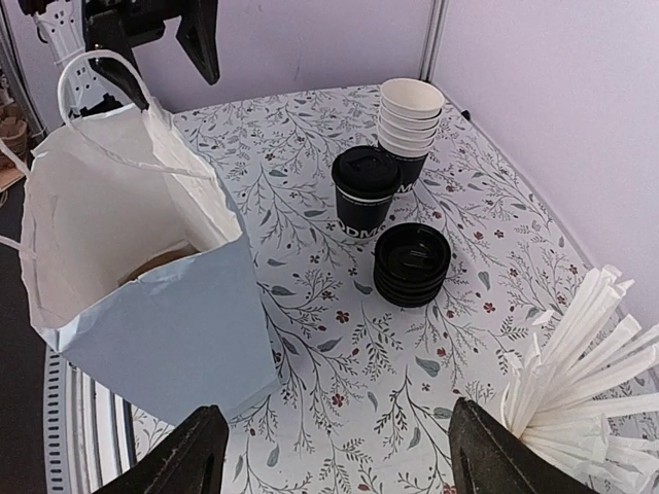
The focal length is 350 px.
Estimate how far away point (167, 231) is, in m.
0.35
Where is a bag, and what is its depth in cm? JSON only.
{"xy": [122, 200], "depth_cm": 29.8}
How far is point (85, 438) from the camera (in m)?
0.30
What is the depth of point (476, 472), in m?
0.07
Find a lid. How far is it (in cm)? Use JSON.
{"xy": [365, 172], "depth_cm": 40.9}
